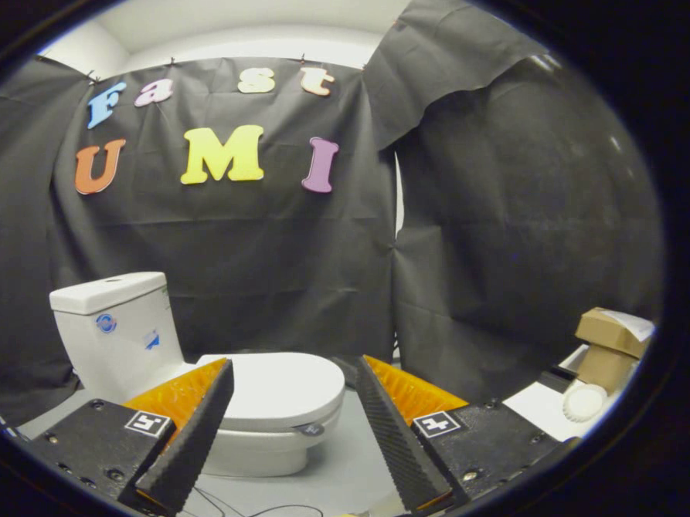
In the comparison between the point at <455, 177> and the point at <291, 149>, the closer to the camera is the point at <455, 177>.
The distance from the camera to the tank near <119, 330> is thirty-two centimetres.
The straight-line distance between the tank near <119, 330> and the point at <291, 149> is one hundred nine centimetres.
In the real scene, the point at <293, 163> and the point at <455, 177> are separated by seventy-three centimetres, point to point.
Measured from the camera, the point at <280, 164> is one hundred six centimetres away.
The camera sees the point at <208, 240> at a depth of one hundred one centimetres.
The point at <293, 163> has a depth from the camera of one hundred eight centimetres.
